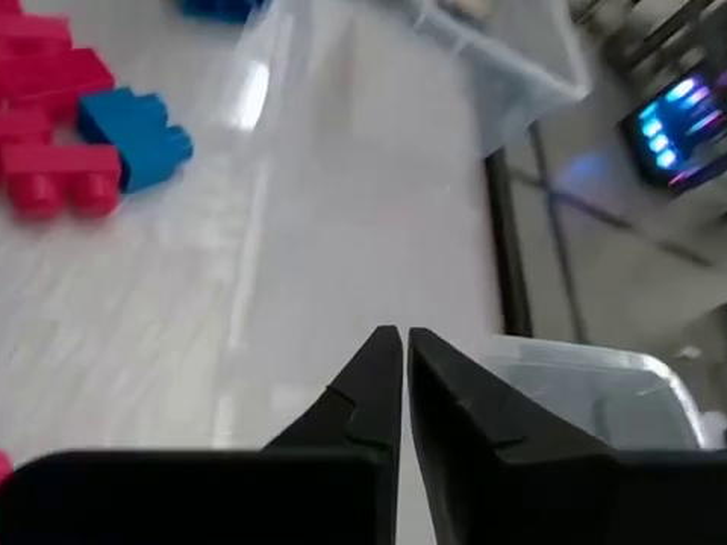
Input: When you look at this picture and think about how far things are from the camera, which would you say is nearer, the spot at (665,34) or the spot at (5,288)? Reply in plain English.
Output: Of the spot at (665,34) and the spot at (5,288), nearest the camera position is the spot at (5,288).
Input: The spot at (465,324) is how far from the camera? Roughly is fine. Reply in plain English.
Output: The distance between the lens and the spot at (465,324) is 0.45 meters.
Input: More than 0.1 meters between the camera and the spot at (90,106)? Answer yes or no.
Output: yes
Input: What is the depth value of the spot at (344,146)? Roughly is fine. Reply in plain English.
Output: The camera sees the spot at (344,146) at a depth of 0.48 meters.
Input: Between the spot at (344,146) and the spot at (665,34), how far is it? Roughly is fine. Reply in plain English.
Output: The real-world distance between the spot at (665,34) and the spot at (344,146) is approximately 3.60 meters.
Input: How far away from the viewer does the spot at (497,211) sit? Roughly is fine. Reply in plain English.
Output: The depth at the spot at (497,211) is 0.54 meters.
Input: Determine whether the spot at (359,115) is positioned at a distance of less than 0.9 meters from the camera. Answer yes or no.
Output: yes
